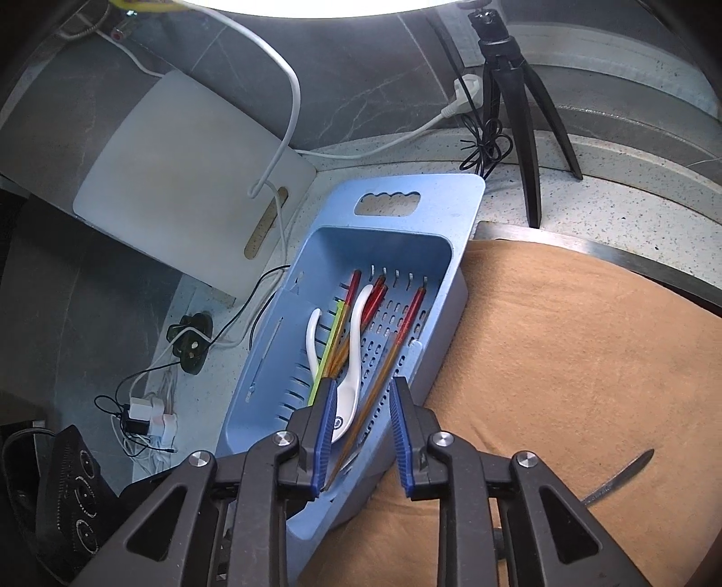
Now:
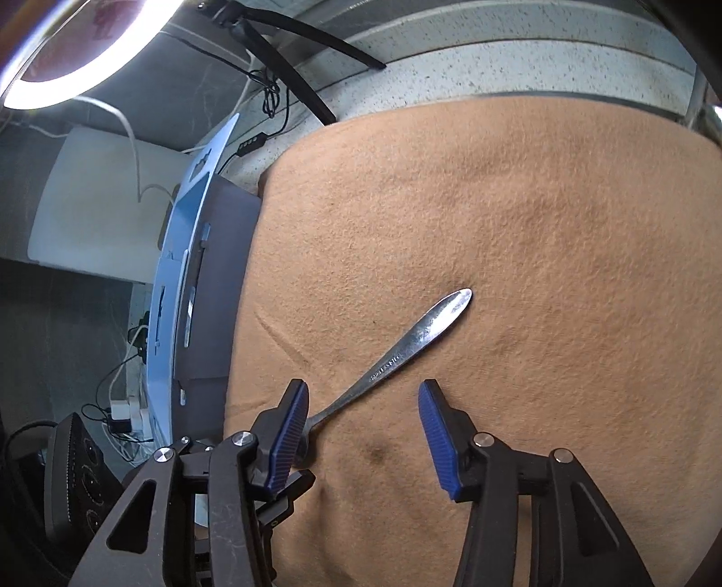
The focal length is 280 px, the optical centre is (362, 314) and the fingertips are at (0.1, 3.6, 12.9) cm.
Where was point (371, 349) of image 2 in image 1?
[591, 481]
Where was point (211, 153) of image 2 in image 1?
[420, 202]
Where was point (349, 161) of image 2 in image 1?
[603, 316]
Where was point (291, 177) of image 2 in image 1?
[535, 294]
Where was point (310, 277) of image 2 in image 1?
[554, 416]
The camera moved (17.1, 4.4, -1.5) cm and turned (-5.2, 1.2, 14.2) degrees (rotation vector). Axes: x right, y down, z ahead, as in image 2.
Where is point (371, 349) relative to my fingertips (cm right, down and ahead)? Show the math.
Same point in image 1: (591, 481)
Lens distortion: too large to triangulate
Depth: about 14.2 cm
Right of the camera = (x - centre x) * depth / focal length = (371 - 362) * 14.2 / 280 = 0.5 cm
Down from the camera = (y - centre y) * depth / focal length = (349 - 314) * 14.2 / 280 = 1.8 cm
From the fingertips = (right, down, depth) - fingertips = (0.5, 1.8, 14.2) - (0.1, 3.6, 12.9) = (0.4, -1.8, 1.3) cm
Between the fingers? no
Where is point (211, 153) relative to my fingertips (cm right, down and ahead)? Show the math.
Same point in image 1: (420, 202)
Lens distortion: too large to triangulate
Depth: about 21.1 cm
Right of the camera: about -14.7 cm
Down from the camera: about -15.7 cm
From the fingertips = (right, down, depth) - fingertips = (-14.7, -15.7, 21.1) - (0.1, 3.6, 12.9) = (-14.8, -19.3, 8.2) cm
Between the fingers? no
